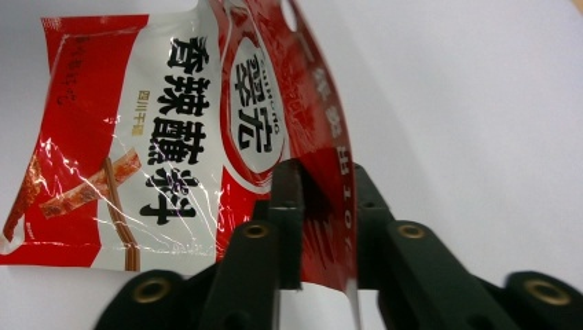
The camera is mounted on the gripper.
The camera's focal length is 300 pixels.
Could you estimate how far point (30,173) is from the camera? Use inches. ~6.5in
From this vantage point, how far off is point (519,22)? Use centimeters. ~24.8cm
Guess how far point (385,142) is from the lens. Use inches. ~7.9in
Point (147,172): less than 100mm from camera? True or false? false
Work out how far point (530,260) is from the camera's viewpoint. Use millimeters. ~184mm
